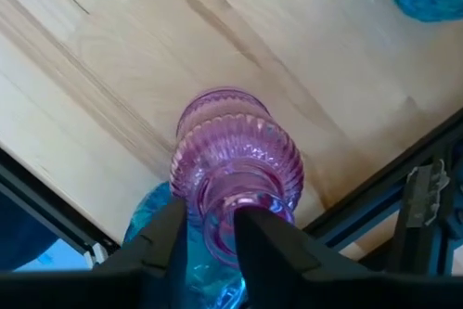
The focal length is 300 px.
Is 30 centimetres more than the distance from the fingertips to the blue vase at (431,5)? Yep.
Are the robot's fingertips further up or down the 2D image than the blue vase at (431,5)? Down.
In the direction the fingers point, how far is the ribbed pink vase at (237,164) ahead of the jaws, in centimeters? Approximately 0.5 centimetres.
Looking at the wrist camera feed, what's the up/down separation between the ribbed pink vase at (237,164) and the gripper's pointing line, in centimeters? 1.5 centimetres up.
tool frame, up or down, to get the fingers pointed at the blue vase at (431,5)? Up.
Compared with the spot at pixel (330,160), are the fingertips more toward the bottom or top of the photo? Bottom.
